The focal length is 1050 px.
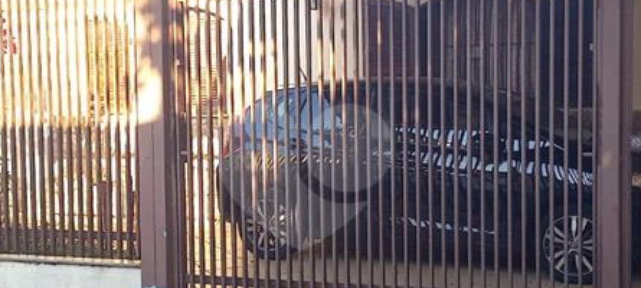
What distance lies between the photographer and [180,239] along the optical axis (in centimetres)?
765

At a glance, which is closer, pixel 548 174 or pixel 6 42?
pixel 548 174

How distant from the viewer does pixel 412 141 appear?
7.03 m

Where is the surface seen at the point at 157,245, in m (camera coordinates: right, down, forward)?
(-1.18, 0.74, 7.56)

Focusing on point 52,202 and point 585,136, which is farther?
point 52,202

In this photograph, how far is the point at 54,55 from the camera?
7870mm

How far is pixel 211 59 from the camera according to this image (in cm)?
746

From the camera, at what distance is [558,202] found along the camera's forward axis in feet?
22.9

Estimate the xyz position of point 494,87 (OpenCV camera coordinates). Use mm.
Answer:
(1109, -361, 6706)

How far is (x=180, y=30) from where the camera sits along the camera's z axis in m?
7.51

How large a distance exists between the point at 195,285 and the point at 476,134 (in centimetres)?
235

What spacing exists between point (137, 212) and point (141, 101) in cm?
83

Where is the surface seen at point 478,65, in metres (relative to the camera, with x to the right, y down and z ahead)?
(1.01, -0.50, 6.72)

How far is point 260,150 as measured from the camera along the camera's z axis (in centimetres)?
739

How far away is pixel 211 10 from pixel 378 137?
1.49 metres

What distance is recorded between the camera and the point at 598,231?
6463mm

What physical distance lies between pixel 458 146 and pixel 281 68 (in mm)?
1333

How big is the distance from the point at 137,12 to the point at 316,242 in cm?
208

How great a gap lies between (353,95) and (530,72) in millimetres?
1198

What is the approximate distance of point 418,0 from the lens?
6798 mm
